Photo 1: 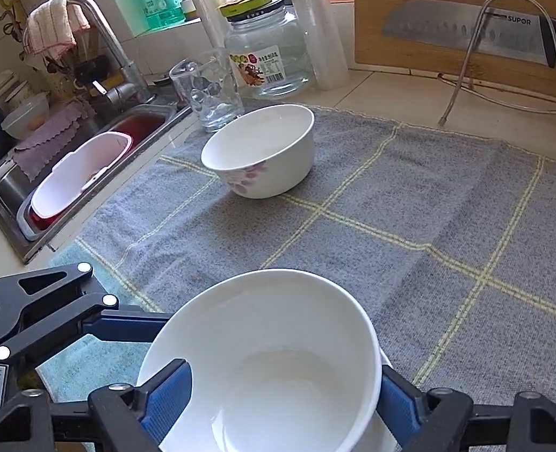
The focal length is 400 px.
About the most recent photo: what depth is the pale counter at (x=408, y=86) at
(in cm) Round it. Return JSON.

{"answer_cm": 48}

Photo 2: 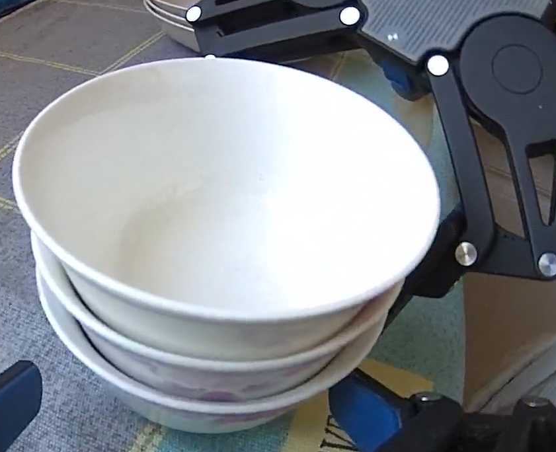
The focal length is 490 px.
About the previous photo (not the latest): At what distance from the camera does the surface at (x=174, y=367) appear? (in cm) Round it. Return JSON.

{"answer_cm": 12}

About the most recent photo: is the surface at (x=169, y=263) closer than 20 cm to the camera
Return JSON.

{"answer": true}

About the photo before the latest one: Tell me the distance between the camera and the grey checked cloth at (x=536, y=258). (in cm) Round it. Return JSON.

{"answer_cm": 25}

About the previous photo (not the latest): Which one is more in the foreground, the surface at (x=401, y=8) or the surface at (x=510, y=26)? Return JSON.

{"answer": "surface at (x=510, y=26)"}

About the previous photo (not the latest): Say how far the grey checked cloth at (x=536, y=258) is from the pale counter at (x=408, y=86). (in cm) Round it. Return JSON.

{"answer_cm": 31}

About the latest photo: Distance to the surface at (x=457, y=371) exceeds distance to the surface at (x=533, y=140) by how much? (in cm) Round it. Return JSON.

{"answer_cm": 6}

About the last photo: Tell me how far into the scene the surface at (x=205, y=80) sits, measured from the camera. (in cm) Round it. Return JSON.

{"answer_cm": 17}

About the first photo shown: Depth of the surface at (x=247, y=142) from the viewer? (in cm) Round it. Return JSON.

{"answer_cm": 42}

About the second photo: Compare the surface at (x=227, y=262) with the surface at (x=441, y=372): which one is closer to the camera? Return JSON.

{"answer": "surface at (x=227, y=262)"}

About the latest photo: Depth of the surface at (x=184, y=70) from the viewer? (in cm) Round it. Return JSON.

{"answer_cm": 16}

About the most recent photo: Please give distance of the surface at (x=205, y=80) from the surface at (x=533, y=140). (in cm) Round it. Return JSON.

{"answer_cm": 11}

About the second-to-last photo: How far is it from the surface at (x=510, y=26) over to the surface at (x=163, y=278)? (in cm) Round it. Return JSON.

{"answer_cm": 40}

